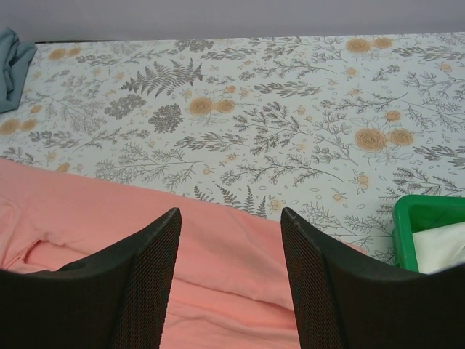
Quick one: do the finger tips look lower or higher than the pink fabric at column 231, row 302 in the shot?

higher

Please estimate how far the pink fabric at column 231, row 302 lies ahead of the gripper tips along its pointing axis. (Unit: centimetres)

1.4 cm

